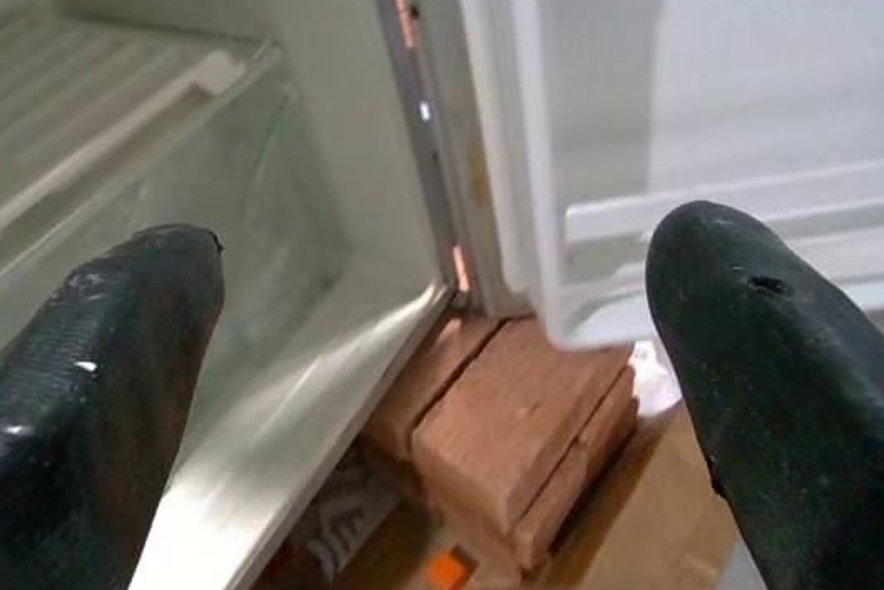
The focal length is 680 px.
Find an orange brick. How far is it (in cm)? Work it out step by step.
Pixel: (488, 445)
Edge pixels: (463, 372), (569, 445)
Span in pixels = √((569 − 463)² + (445 − 372)²) = 129 px
Actual span ≈ 10.7 cm
Depth = focal length × actual span / span in pixels = 680 × 10.7 / 129 = 56.4 cm
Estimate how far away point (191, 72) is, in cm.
44.2
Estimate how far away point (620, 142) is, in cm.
46.2
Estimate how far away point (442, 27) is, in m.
0.387
